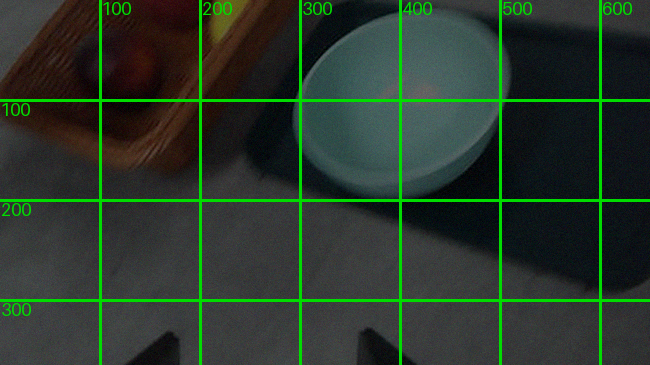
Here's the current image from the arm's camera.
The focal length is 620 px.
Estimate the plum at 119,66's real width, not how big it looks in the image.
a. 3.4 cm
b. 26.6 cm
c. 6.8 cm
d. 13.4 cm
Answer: c. 6.8 cm
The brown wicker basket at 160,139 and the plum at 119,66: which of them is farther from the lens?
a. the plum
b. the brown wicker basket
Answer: a. the plum
